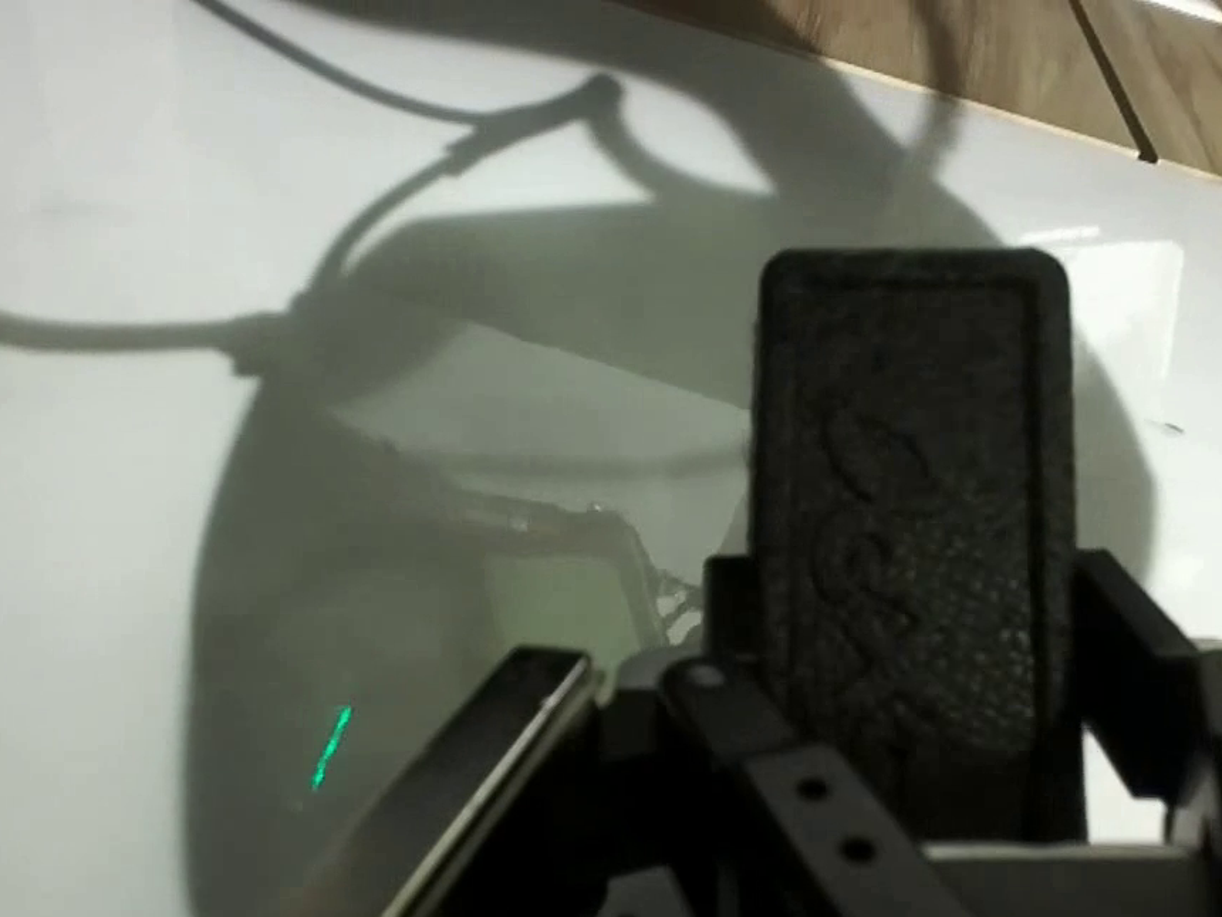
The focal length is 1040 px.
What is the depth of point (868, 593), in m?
0.153
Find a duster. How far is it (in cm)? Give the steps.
Location: (912, 427)
Edge pixels: (749, 546), (1074, 542)
Apparent span = sqrt((1074 - 749)^2 + (546 - 542)^2) = 325 px
Actual span: about 4.8 cm
Depth = focal length * actual span / apparent span = 1040 * 4.8 / 325 = 15.4 cm
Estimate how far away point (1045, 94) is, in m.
0.584
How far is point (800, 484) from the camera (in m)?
0.158
